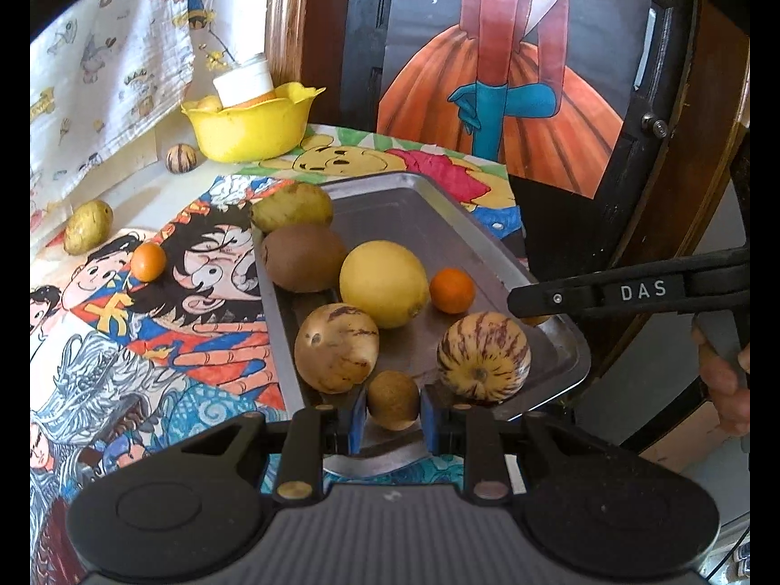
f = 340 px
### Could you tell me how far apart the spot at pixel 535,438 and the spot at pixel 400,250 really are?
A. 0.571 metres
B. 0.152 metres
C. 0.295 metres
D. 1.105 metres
B.

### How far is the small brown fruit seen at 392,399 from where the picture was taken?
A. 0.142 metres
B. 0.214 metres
A.

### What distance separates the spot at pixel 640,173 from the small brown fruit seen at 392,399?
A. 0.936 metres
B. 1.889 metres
A.

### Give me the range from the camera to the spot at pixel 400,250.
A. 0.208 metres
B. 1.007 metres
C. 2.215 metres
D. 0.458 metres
A.

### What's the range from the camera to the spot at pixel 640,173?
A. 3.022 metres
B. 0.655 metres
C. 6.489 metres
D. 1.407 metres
B.

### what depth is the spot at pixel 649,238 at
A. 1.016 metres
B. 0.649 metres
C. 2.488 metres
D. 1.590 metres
B.

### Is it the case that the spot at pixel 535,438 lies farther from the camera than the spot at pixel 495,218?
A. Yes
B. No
B.

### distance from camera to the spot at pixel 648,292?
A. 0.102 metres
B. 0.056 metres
A.

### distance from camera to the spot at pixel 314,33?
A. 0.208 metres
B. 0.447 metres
B.

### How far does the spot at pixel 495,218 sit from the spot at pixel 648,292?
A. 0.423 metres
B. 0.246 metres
B.

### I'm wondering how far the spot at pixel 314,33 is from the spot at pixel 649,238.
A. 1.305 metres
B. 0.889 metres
B.

